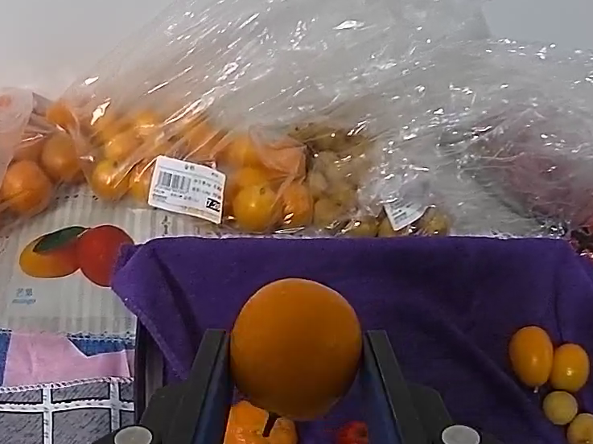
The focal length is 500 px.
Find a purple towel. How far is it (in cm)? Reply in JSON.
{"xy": [447, 301], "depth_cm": 33.4}
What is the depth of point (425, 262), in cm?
33.3
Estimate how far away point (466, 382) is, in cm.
29.7
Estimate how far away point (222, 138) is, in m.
0.342
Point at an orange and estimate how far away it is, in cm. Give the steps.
Position in the image: (295, 337)
Endpoints: (273, 412), (316, 282)
Size in the image = √((316 - 273)² + (412 - 282)²) = 137 px
True size ≈ 3.1 cm
Distance = focal length · true size / size in the image = 500 · 3.1 / 137 = 11.3 cm
